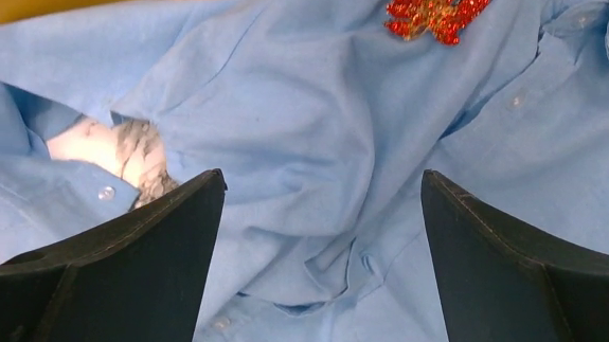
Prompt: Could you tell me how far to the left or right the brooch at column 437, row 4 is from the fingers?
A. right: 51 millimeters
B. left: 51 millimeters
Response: A

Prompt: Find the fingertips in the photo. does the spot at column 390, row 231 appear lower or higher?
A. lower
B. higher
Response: A

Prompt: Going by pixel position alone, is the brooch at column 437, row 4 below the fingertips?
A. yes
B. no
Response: B

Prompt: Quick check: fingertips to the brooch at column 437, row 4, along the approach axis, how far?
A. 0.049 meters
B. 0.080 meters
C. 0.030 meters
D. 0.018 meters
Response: B

